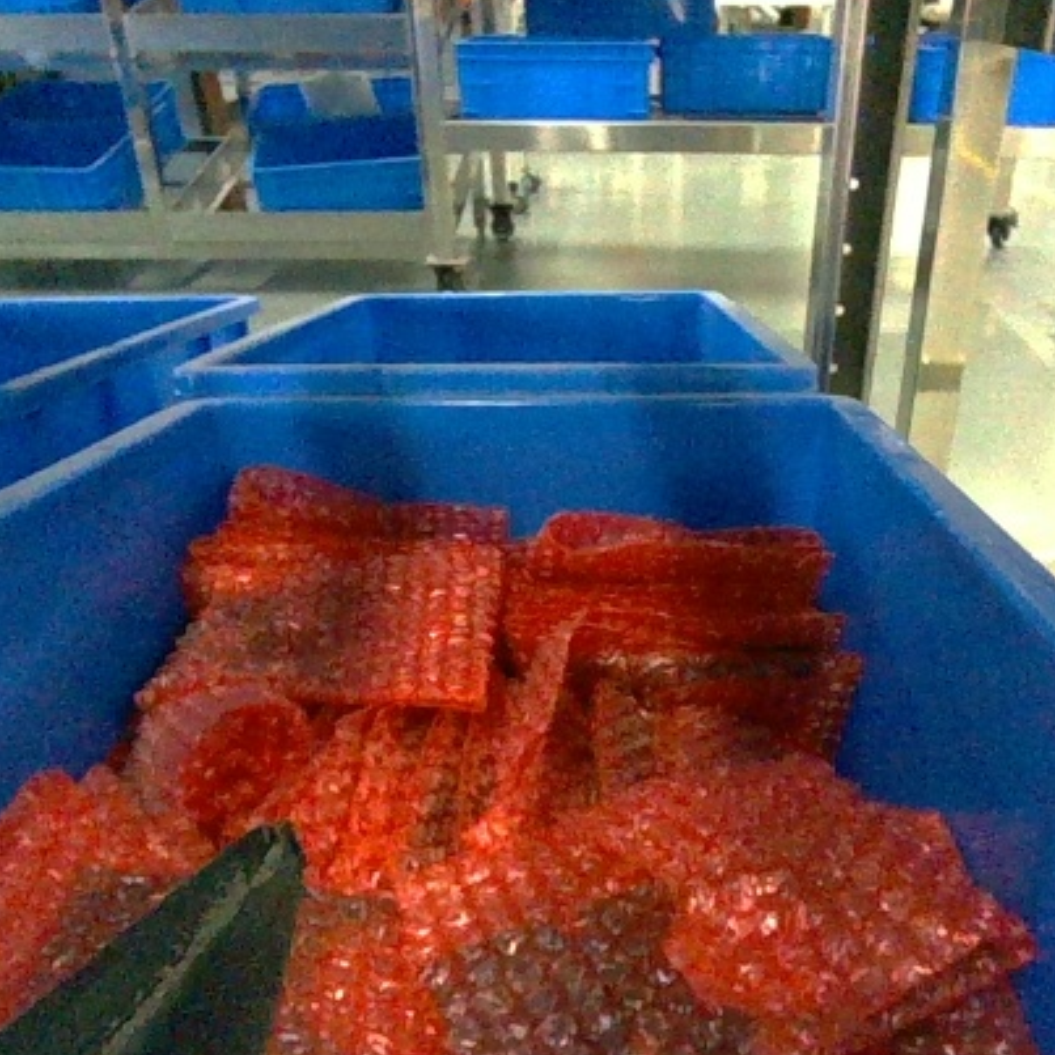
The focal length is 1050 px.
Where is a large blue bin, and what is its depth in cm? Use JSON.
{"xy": [412, 344], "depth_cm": 100.5}
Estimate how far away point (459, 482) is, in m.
0.56
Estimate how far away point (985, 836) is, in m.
0.30
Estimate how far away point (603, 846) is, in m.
0.29
